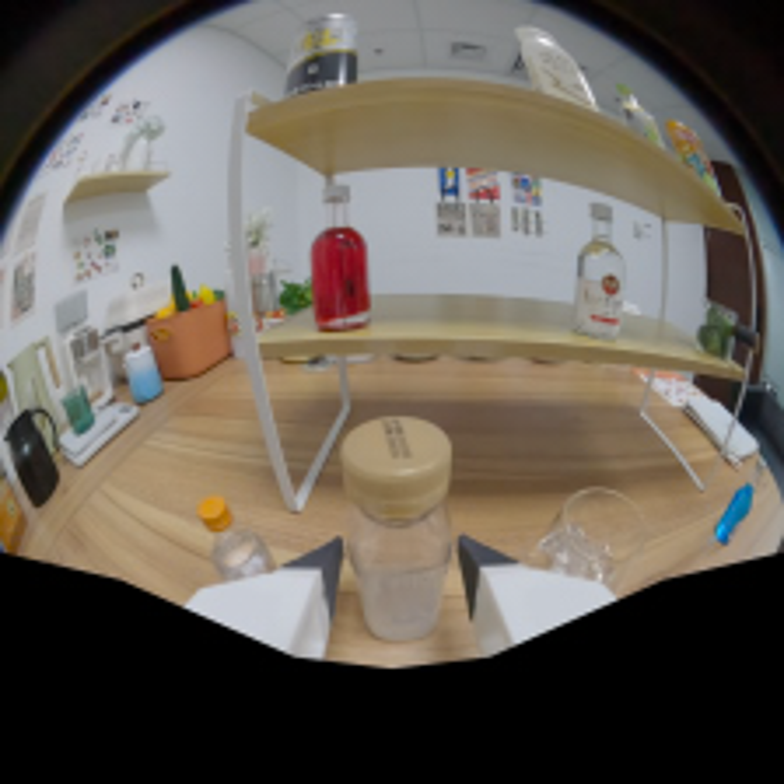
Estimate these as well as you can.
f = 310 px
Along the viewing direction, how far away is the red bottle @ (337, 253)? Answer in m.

0.172 m

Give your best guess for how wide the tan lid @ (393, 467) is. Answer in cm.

3.2 cm

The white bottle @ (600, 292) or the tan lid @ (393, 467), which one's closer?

the tan lid

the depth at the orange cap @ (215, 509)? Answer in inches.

5.2 in

